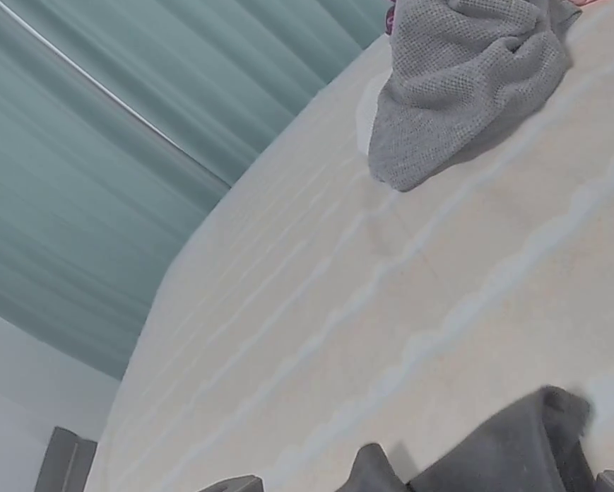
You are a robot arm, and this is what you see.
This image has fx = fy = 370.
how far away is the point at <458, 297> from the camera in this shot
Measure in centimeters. Around 17.3 centimeters.
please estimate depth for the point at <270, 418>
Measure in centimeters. About 24.9 centimeters.
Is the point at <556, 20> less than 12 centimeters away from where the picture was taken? No
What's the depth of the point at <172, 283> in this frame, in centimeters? 104.8 centimeters or so.
